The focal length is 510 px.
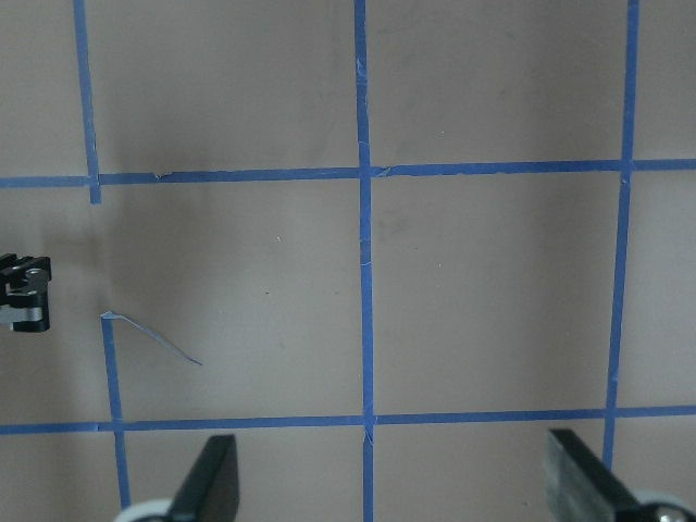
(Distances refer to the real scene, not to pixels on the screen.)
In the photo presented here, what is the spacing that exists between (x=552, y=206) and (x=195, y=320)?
1.147ft

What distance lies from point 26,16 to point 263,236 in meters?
0.277

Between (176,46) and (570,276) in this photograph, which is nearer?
(176,46)

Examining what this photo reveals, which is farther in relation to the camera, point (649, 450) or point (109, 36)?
point (649, 450)

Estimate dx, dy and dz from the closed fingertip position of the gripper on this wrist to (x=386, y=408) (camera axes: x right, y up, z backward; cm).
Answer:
(2.4, -8.6, -33.5)

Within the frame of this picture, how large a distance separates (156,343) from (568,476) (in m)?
0.429

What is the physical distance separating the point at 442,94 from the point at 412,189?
0.087 m

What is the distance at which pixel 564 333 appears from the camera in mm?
484

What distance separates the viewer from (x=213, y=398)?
492mm

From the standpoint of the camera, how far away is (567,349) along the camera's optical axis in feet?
1.595

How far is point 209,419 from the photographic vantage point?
19.51 inches

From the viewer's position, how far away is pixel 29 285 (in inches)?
14.70

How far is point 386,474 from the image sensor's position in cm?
50.6

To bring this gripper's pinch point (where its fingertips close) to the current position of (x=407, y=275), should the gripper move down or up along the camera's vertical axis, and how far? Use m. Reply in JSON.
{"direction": "up", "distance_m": 0.044}

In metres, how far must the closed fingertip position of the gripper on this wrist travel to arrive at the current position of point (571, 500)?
0.055

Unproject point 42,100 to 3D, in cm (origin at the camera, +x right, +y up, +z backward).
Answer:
(-27.2, 14.2, -44.6)

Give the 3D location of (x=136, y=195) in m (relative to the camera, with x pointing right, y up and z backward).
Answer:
(-0.194, 0.060, -0.460)

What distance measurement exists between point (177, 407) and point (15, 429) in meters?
0.164

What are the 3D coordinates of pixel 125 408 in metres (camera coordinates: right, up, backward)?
(-0.219, -0.144, -0.493)

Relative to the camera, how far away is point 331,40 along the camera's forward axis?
43.9cm

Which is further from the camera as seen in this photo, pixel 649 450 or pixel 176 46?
pixel 649 450

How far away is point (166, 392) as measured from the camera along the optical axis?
0.491 m

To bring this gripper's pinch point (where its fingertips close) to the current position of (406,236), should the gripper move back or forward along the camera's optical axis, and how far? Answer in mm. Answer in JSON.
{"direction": "forward", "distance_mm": 308}

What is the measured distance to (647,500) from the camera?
0.511m

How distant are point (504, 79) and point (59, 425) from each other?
0.533 meters
